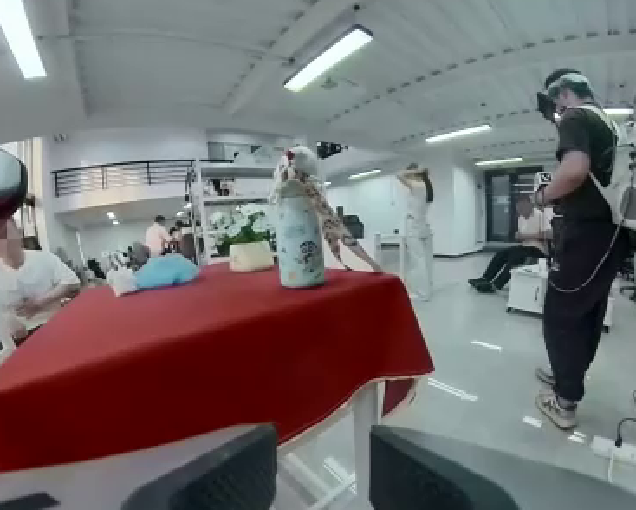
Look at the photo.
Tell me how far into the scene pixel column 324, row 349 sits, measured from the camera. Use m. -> 0.33 m
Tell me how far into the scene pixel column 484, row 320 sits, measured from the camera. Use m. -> 2.10 m
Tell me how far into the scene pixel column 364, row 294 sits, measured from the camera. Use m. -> 0.39 m
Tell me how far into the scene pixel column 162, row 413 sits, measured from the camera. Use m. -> 0.20 m
